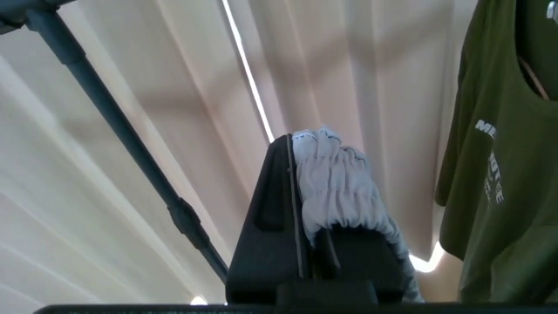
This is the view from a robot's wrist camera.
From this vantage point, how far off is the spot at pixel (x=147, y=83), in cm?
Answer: The spot at pixel (x=147, y=83) sits about 54.3 cm away.
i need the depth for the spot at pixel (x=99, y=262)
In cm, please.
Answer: 87.7 cm from the camera.
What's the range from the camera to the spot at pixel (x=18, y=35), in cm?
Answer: About 46.8 cm from the camera.
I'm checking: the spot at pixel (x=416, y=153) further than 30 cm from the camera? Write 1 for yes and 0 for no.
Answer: 1
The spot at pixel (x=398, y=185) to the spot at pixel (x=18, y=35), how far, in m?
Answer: Close to 0.914 m.
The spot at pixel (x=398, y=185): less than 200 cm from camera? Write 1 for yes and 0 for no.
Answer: 1
